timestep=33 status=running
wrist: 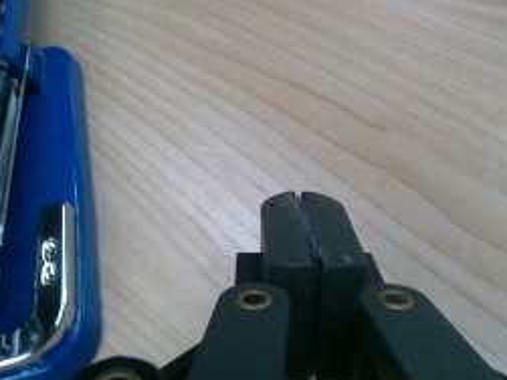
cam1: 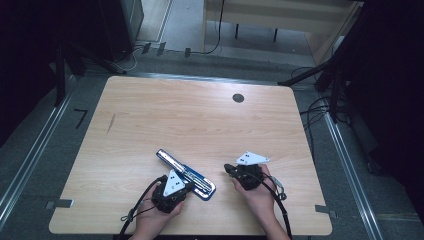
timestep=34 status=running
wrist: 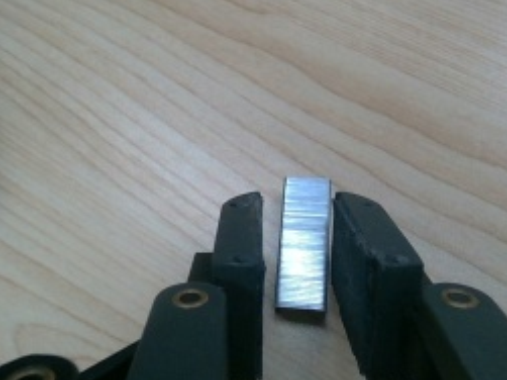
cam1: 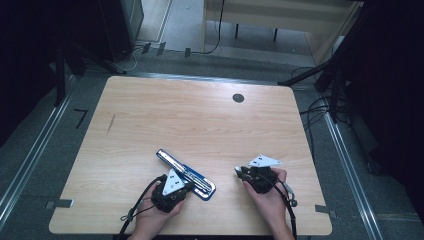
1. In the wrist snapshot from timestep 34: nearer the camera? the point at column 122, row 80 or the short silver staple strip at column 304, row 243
The short silver staple strip at column 304, row 243.
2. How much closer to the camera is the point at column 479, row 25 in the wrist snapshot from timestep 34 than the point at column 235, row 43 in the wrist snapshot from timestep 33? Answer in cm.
4.1 cm.
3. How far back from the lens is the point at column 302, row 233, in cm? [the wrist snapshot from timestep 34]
9.6 cm.
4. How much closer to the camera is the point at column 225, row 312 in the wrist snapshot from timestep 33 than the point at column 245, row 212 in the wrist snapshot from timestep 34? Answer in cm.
2.3 cm.
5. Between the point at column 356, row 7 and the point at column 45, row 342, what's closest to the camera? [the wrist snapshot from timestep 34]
The point at column 45, row 342.
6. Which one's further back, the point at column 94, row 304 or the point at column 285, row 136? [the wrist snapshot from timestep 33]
The point at column 285, row 136.
